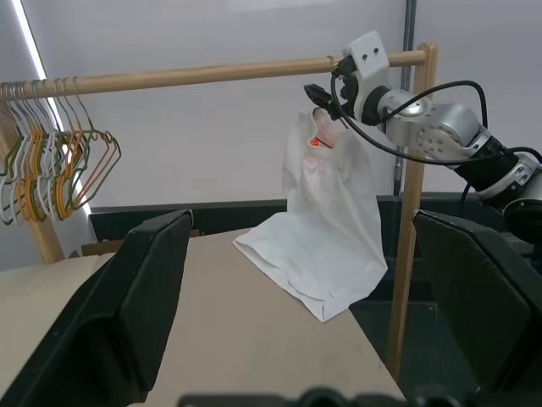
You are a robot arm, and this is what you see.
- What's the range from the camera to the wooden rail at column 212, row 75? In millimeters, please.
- 586 millimeters.
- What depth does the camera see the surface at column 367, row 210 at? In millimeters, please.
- 560 millimeters.
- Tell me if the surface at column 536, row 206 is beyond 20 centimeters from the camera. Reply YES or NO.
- YES.
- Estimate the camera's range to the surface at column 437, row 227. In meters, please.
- 0.092 meters.
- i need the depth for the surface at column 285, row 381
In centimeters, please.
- 36.9 centimeters.
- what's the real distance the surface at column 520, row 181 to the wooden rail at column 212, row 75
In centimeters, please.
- 48.0 centimeters.
